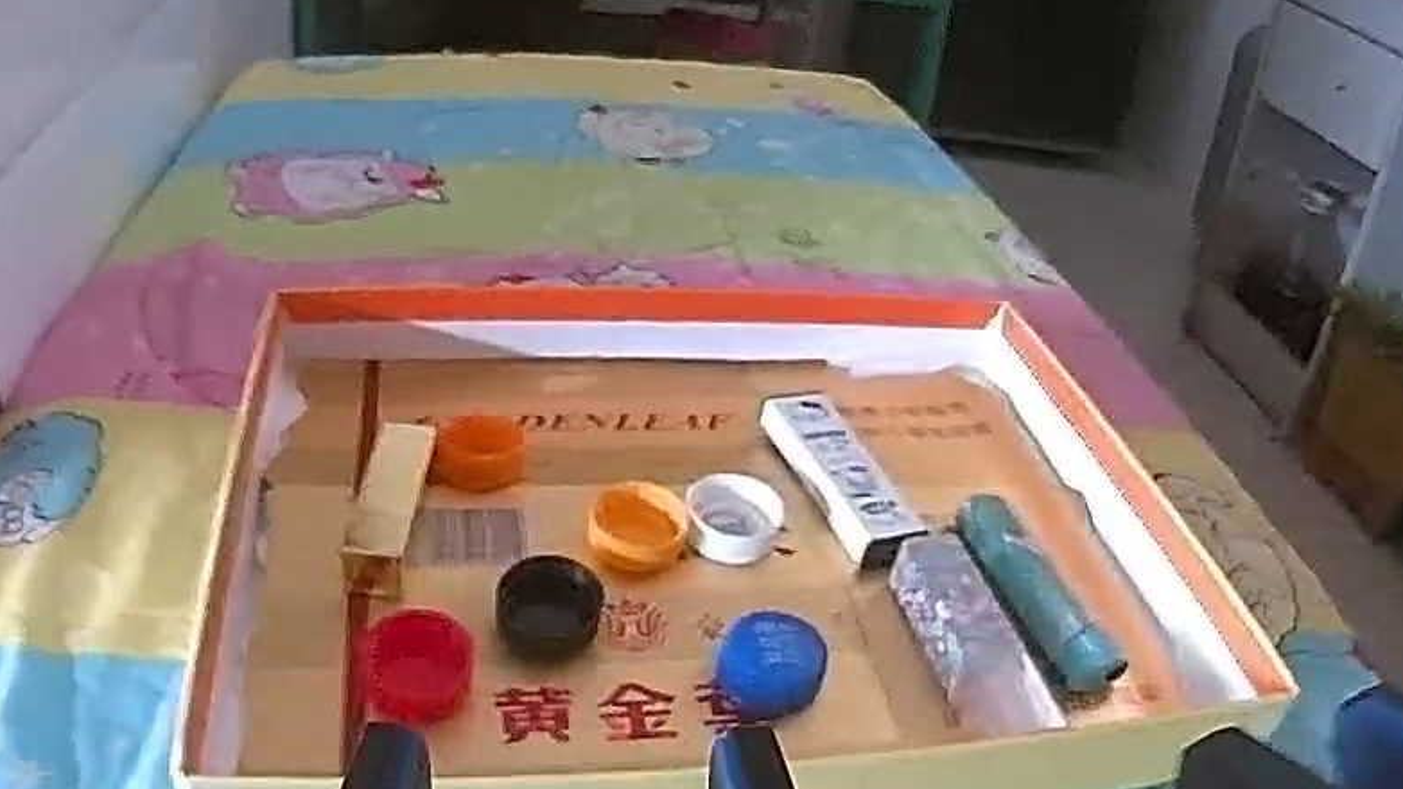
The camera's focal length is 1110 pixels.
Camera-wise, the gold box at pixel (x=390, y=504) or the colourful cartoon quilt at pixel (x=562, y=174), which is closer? gold box
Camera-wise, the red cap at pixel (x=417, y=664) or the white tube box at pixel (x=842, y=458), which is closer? red cap
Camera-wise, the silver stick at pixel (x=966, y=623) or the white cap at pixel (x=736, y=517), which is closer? silver stick
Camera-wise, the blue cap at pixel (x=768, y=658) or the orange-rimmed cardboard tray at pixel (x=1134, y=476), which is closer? blue cap
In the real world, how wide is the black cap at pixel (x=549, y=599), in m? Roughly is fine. 0.03
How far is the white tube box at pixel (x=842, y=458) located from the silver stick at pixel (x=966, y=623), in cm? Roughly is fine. 9
